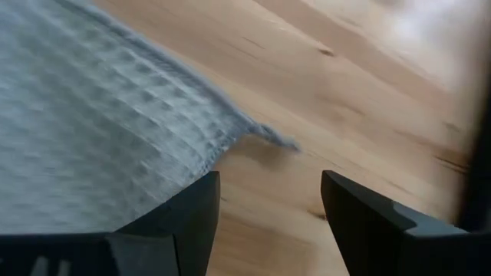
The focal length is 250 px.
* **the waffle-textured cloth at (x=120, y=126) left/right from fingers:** left 66 mm
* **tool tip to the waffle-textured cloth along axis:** 5 mm
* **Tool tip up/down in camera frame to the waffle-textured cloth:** up
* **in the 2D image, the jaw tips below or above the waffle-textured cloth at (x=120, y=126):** below
